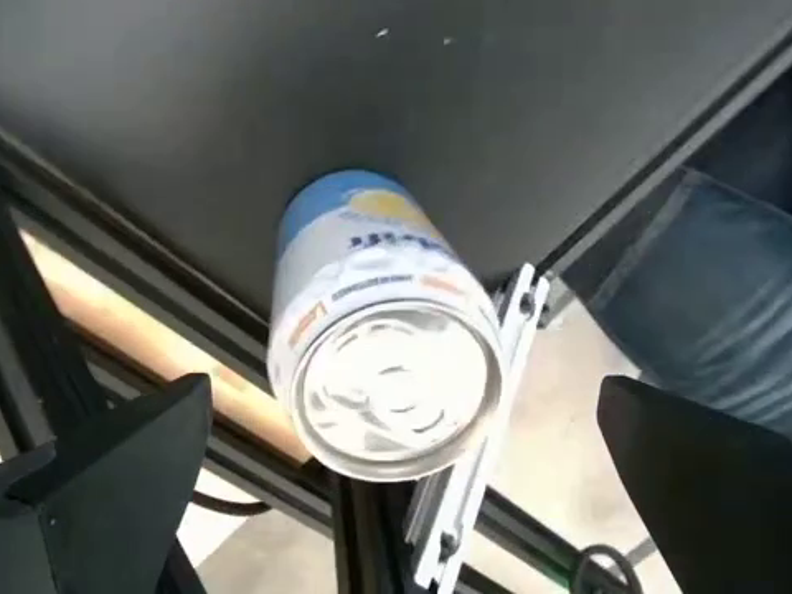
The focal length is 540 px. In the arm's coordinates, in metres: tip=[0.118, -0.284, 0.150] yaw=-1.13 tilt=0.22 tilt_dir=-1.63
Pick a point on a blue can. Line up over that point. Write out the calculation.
Blue can: at (377, 330)
Where the gripper would land: (385, 350)
Offset right in the image: about -0.003 m
Offset up in the image: about 0.006 m
Image right, in the arm's axes = (cos(yaw), sin(yaw)) = (cos(-1.13), sin(-1.13)) = (0.427, -0.904)
Image up, in the arm's axes = (-sin(yaw), cos(yaw)) = (0.904, 0.427)
Move = offset right * image right + offset up * image up = -0.003 * (0.427, -0.904) + 0.006 * (0.904, 0.427) = (0.004, 0.005) m
Target = tip + move = (0.118, -0.284) + (0.004, 0.005) = (0.122, -0.279) m
Length of the move = sqrt(0.004^2 + 0.005^2) = 0.006 m
Lined up already (within 0.02 m)? 0.006 < 0.02, so yes
